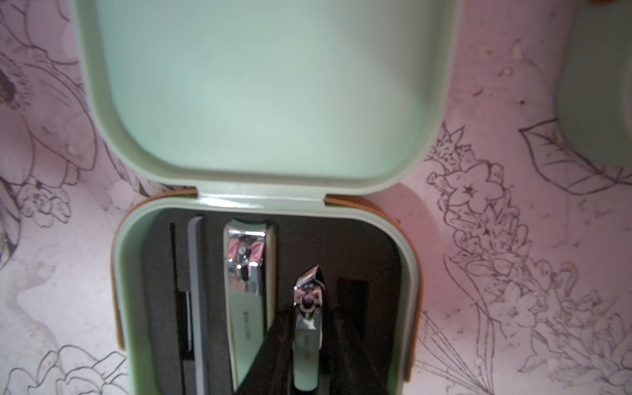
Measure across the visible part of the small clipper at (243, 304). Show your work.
Actual span ≈ 1.8 cm
Endpoints: (226, 304), (273, 304)
Span in pixels = 273 − 226 = 47 px
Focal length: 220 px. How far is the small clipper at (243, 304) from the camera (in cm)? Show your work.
Distance from the camera = focal length × actual span ÷ span in pixels = 220 × 1.8 ÷ 47 = 8.4 cm
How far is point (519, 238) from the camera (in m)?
0.089
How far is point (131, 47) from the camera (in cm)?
6.7
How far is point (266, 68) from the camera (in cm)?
6.7
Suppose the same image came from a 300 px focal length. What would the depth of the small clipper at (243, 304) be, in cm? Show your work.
Distance from the camera = focal length × actual span ÷ span in pixels = 300 × 1.8 ÷ 47 = 11.5 cm
